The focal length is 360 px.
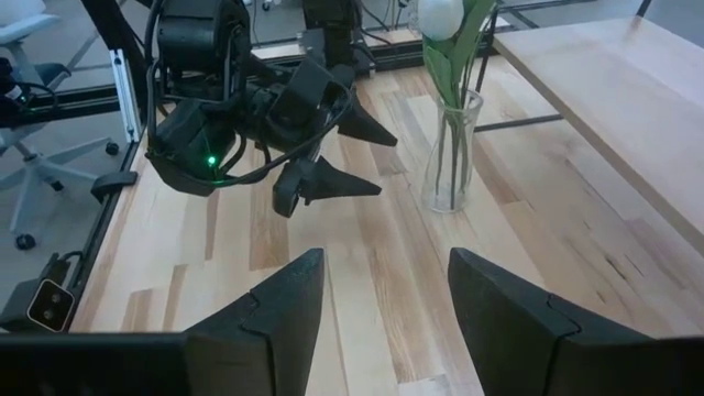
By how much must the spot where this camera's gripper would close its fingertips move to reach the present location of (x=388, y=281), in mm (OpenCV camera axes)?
(27, 68, 271)

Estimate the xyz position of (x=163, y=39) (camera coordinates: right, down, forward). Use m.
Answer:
(-0.164, -0.139, 0.306)

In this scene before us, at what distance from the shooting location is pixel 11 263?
60.19 inches

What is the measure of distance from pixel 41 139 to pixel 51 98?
5.608ft

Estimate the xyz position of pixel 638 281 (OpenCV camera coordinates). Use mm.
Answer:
(292, 83, 362)

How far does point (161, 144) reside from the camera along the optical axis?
29.4cm

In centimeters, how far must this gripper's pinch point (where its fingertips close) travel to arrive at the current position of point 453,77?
25.5

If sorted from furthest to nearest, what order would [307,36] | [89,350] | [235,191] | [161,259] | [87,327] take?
[307,36]
[235,191]
[161,259]
[87,327]
[89,350]

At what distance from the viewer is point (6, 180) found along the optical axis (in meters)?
1.74

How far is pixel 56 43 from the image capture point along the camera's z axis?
2.71 metres

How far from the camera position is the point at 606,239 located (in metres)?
0.40

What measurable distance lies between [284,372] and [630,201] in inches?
20.05

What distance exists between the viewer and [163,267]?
1.339ft

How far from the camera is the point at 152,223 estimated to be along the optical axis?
45.6 cm

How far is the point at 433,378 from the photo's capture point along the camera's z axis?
312mm

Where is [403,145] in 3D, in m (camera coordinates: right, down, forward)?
(0.075, -0.081, 0.535)

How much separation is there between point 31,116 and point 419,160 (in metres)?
0.70

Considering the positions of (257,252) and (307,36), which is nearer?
(257,252)

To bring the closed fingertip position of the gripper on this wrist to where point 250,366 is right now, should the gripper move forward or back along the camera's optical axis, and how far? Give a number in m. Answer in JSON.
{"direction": "back", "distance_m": 0.059}

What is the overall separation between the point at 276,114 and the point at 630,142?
1.009 ft

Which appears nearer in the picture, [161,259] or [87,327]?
[87,327]

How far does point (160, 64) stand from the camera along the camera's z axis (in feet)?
1.07

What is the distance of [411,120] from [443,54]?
28.4cm

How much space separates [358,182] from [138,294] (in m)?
0.27

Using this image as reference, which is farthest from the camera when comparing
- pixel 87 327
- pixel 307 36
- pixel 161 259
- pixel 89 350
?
pixel 307 36

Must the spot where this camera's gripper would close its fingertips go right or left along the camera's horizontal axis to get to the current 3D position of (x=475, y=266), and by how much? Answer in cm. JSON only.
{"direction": "right", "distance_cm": 2.0}
